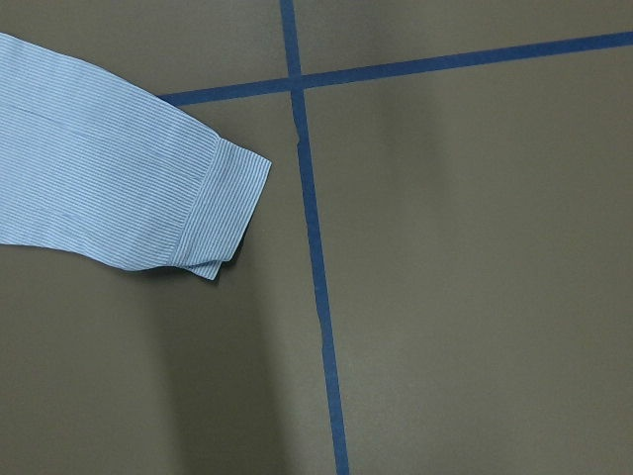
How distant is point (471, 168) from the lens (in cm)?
34.7

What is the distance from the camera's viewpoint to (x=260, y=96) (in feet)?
1.145

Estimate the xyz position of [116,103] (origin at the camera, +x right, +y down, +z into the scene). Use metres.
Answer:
(-0.154, -0.102, 0.350)

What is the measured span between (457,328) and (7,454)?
373mm

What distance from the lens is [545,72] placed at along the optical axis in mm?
342

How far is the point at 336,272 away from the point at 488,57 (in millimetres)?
198

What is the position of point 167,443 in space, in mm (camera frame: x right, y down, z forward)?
(-119, 165, 362)

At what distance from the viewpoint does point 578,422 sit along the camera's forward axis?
352mm

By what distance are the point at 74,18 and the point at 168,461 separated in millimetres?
354

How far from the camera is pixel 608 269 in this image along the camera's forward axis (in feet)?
1.140

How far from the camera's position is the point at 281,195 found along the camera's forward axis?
0.352 metres

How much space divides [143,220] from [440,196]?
227 mm

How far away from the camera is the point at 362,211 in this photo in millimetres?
351

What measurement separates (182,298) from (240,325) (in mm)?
50

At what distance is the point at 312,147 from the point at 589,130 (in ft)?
0.687

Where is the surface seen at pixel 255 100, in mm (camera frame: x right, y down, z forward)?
(-47, -104, 349)

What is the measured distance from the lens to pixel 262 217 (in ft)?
1.161

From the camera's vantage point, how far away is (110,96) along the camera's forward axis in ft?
1.147
